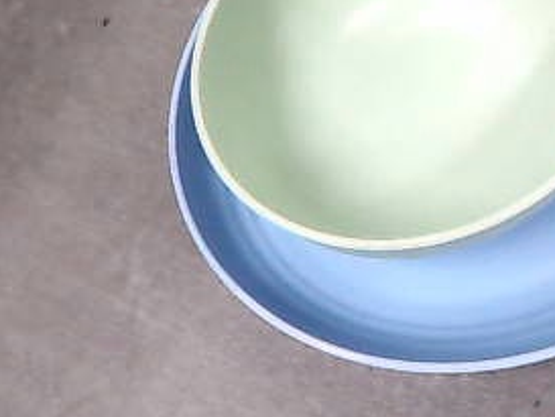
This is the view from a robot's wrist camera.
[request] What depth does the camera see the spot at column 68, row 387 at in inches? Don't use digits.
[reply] fourteen inches
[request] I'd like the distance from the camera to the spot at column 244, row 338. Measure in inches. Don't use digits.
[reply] thirteen inches
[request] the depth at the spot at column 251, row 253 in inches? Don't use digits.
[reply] thirteen inches
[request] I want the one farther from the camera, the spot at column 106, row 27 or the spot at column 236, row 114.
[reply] the spot at column 106, row 27
